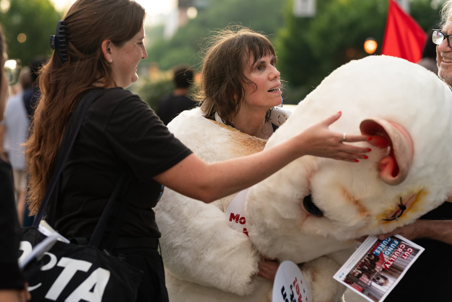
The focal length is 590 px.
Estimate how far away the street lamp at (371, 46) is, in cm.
892.2
